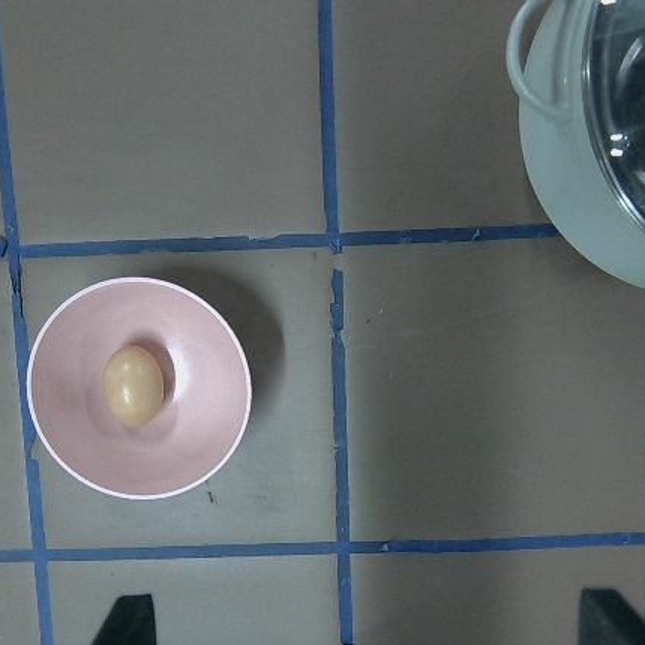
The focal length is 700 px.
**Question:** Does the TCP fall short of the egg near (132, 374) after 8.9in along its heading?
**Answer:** Yes

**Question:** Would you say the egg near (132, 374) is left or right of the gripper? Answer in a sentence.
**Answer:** To reach the egg near (132, 374), the hand has to go left.

